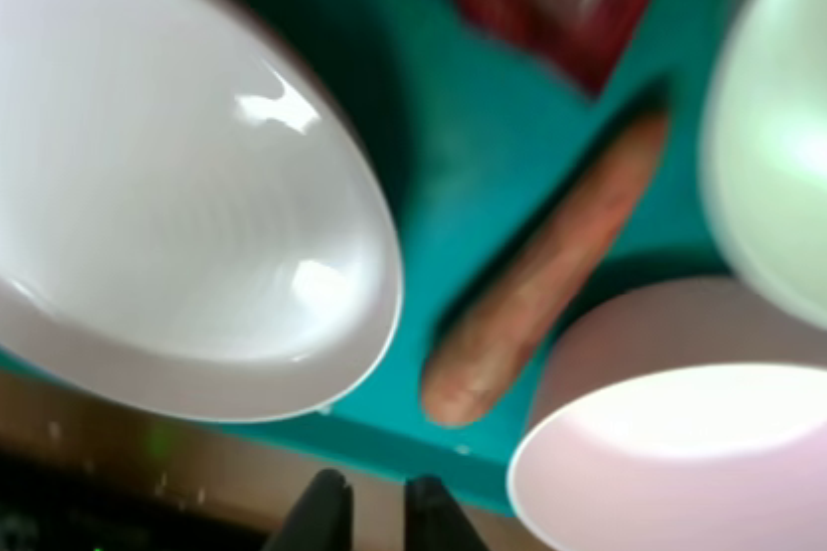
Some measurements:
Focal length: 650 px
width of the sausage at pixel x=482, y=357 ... 0.8 inches
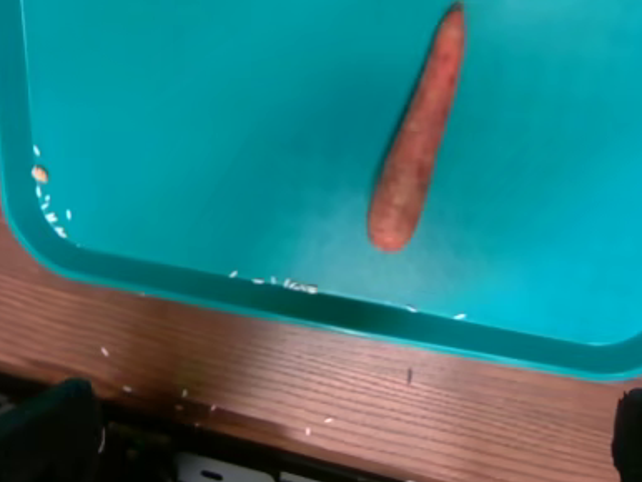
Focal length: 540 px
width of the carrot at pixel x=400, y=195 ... 0.8 inches
